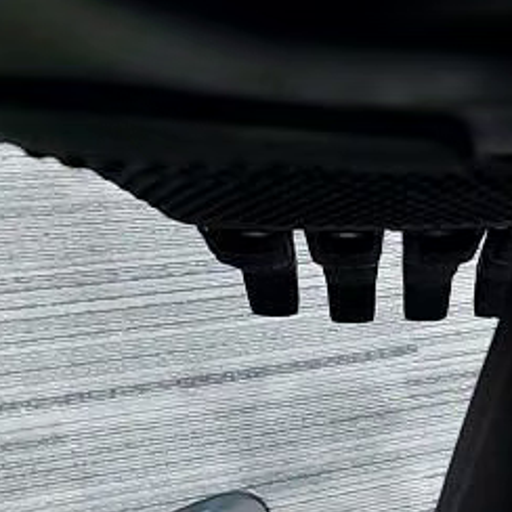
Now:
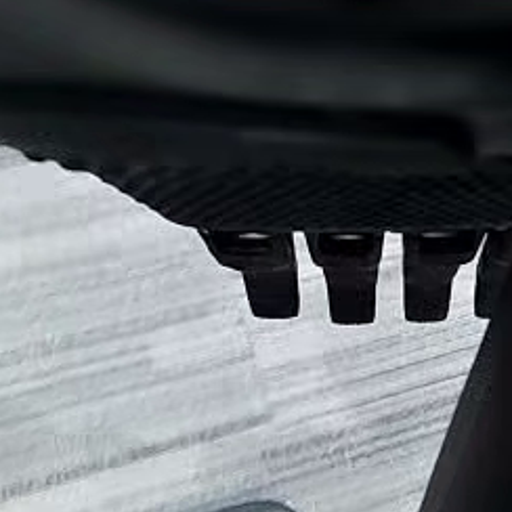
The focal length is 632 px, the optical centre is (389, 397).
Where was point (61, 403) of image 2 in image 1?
[235, 312]
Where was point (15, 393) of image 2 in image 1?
[196, 297]
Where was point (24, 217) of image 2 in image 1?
hidden
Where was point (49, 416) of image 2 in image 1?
[223, 321]
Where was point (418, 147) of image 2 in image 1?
on the gripper
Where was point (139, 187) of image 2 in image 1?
on the gripper
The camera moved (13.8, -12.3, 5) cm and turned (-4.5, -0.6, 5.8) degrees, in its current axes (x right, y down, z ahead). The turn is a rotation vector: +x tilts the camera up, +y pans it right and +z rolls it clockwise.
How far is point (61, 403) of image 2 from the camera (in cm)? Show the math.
In image 1: (235, 312)
Lens distortion: small
Corrected for the turn = (235, 312) rotated by (4.5, 0.6, -5.8) degrees = (230, 277)
Disparity in x = 230 - 61 = 169 px
Pixels from centre = 230 - 389 = -159 px
Depth = (focal length · move right - pixels from centre · move ahead) / disparity = (632 · 13.8 - (-159) · 5) / 169 = (8721.6 - (-795)) / 169 = 9516.6 / 169 = 56.3 cm
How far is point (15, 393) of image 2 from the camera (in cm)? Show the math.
In image 1: (196, 297)
Lens distortion: small
Corrected for the turn = (196, 297) rotated by (4.5, 0.6, -5.8) degrees = (189, 266)
Disparity in x = 189 - 15 = 174 px
Pixels from centre = 189 - 389 = -200 px
Depth = (focal length · move right - pixels from centre · move ahead) / disparity = (632 · 13.8 - (-200) · 5) / 174 = (8721.6 - (-1000)) / 174 = 9721.6 / 174 = 55.9 cm
